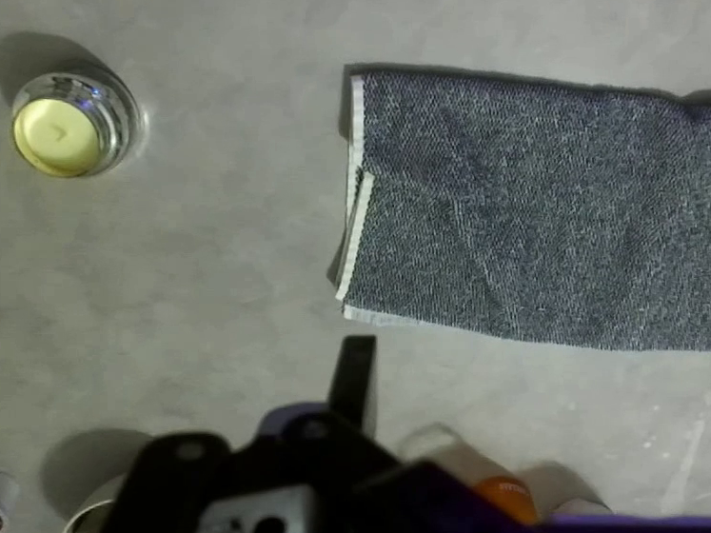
How far would I have to move to get from the spot at pixel (418, 94) to the towel at (585, 225) in a straight line? Answer: 18.7 centimeters.
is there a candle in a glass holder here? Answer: yes, there's one in a clear glass holder.
Looking from the camera, how much further away is the spot at pixel (218, 391) than the spot at pixel (329, 72)? Answer: 14.2 centimeters.
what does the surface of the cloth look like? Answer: it has a speckled, woven texture mixing dark and light threads.
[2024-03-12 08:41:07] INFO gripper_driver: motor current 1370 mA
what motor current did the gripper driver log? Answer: 1370 mA
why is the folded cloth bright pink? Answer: it's not pink, it's dark grey
Find which of the spot at pixel (217, 431) and the towel at (585, 225) lies farther from the camera. Answer: The spot at pixel (217, 431).
